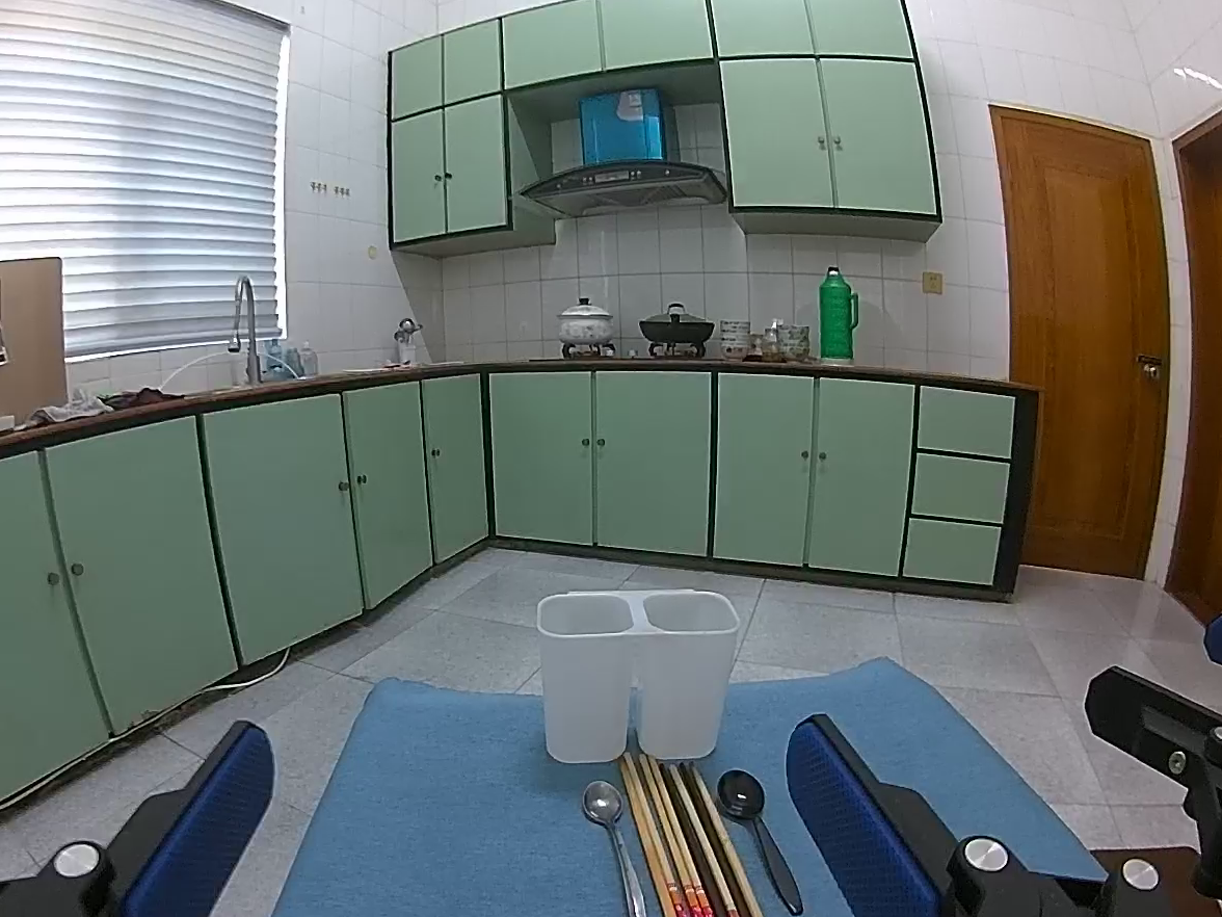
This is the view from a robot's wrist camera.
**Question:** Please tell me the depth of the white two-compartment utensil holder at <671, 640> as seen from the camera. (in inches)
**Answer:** ~17.8 inches.

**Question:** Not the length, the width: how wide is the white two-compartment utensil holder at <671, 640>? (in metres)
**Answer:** ~0.143 metres.

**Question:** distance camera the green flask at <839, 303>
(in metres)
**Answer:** ~1.896 metres.

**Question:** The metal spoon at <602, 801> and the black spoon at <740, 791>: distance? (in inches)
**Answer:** ~4.1 inches.

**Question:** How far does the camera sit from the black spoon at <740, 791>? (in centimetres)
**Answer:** ~43.1 centimetres.

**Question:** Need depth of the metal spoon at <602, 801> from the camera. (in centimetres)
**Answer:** ~44.0 centimetres.

